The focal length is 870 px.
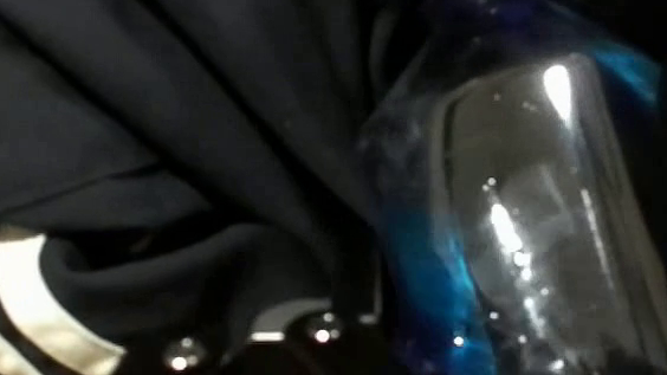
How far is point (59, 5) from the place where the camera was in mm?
144

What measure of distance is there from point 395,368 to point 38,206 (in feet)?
0.217

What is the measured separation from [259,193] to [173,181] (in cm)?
1.4

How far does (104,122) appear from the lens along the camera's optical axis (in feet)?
0.480

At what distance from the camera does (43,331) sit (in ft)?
0.482

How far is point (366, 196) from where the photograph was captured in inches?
5.92

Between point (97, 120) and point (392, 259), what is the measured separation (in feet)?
0.175

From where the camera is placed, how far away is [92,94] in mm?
145

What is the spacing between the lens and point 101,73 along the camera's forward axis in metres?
0.143

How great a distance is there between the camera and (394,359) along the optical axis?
11.5 cm

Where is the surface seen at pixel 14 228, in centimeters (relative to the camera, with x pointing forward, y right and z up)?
(14.6, -5.1, -0.7)

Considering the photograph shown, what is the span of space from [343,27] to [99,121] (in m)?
0.049

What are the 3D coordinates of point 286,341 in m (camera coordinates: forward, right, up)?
(0.121, -0.006, -0.021)

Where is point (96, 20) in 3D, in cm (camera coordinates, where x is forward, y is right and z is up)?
(14.5, -3.8, 2.7)

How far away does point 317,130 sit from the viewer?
0.495 ft

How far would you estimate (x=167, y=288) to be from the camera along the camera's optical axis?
146mm
